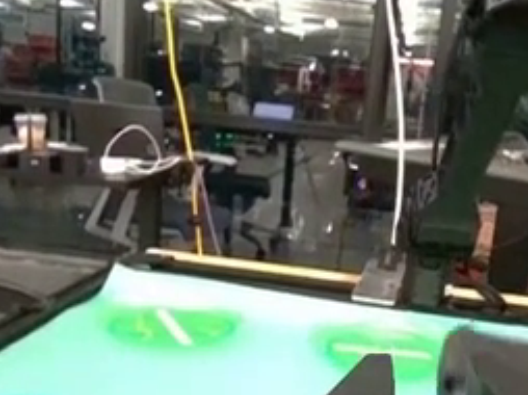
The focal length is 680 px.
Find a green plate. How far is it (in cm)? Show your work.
Location: (179, 329)
Endpoints: (106, 326), (235, 331)
Apparent size = sqrt((235 - 106)**2 + (331 - 326)**2) = 129 px
Real size ~ 12.3 cm
Depth = focal length * real size / apparent size = 680 * 12.3 / 129 = 64.8 cm
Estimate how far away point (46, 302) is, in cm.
64.7
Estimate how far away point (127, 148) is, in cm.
213.1
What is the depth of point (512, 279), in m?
1.153
